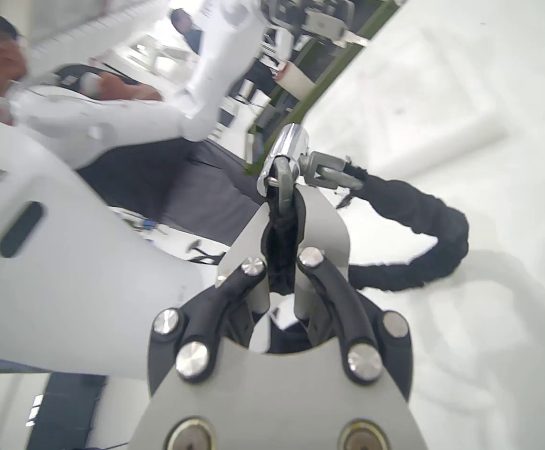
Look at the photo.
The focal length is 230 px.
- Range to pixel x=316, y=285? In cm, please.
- ~7.9 cm
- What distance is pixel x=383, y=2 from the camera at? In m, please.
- ~0.537 m
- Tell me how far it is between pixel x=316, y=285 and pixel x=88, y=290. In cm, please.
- ~33.1 cm
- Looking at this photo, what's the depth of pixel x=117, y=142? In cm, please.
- ~46.7 cm
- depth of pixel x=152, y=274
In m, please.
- ~0.372 m
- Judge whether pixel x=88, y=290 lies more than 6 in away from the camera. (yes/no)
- Yes
